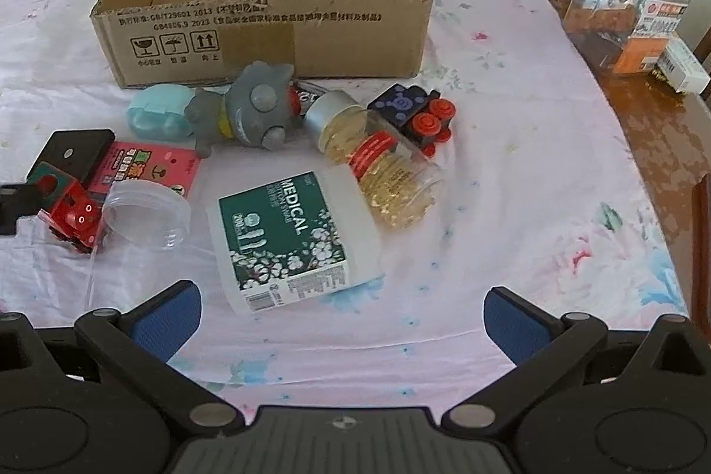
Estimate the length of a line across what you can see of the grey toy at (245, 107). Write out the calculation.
Real size ≈ 7.0 cm
Edges: (184, 115), (291, 102)
Apparent size = sqrt((291 - 184)^2 + (115 - 102)^2) = 108 px
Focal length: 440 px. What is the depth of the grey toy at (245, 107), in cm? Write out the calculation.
Distance from the camera = focal length * real size / apparent size = 440 * 7.0 / 108 = 28.5 cm
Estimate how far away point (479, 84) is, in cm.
34.9
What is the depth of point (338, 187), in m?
0.23
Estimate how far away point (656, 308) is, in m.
0.24
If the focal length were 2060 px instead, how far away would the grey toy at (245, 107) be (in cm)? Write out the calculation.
Distance from the camera = focal length * real size / apparent size = 2060 * 7.0 / 108 = 133.5 cm
